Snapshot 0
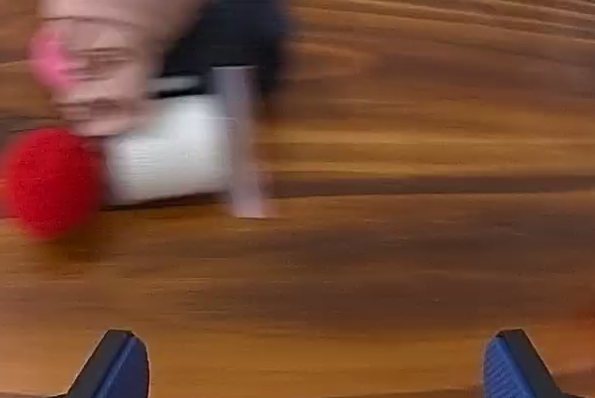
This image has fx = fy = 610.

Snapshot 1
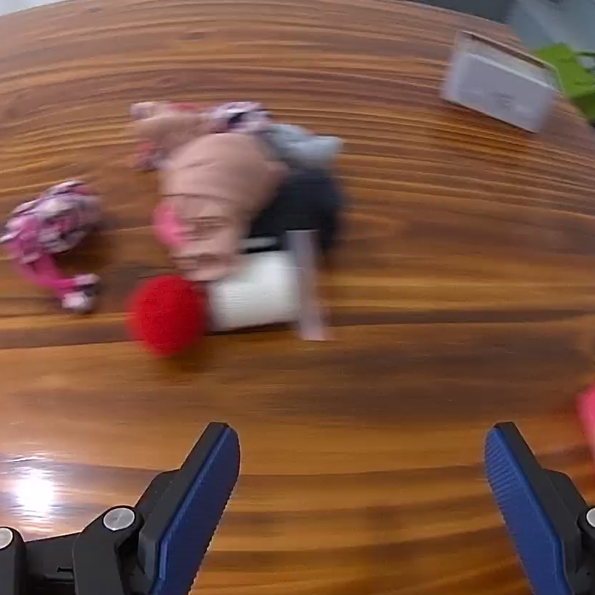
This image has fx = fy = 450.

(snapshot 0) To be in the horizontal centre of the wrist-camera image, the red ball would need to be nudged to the right.
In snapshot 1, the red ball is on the left.
